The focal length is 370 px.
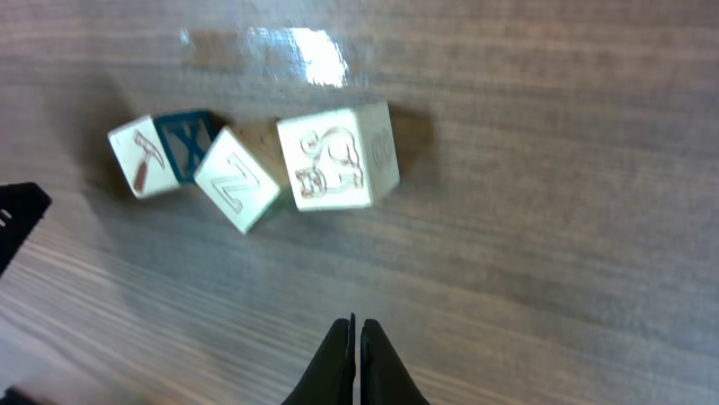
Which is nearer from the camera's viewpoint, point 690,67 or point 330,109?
point 690,67

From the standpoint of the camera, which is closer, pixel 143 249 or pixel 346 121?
pixel 346 121

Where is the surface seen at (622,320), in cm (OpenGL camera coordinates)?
(9.2, -4.1, -12.8)

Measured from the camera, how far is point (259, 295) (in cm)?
19.5

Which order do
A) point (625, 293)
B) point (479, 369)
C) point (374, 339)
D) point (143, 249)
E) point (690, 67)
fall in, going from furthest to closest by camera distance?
point (143, 249)
point (479, 369)
point (625, 293)
point (690, 67)
point (374, 339)

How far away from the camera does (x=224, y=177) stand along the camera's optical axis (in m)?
0.136

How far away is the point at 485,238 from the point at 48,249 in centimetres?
30.6

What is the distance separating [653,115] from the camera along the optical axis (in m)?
0.106

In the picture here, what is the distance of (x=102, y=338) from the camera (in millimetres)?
280

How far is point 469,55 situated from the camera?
0.119 meters

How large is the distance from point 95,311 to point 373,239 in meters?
0.241

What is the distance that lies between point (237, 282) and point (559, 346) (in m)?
0.154

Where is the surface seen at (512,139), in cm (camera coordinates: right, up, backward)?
(5.1, 2.1, -12.2)

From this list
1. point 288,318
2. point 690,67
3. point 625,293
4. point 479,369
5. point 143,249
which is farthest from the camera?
point 143,249

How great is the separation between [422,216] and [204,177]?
86 mm

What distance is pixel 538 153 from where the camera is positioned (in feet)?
0.396

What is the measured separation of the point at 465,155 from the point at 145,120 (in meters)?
0.124

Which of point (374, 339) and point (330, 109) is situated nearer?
point (374, 339)

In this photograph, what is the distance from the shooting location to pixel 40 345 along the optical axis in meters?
0.328

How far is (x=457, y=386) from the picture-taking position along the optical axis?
6.49 inches

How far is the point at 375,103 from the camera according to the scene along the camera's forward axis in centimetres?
13.6

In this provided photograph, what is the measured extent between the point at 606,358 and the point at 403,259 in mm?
82

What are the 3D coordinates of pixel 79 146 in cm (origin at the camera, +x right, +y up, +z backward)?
(-16.3, 3.3, -21.1)
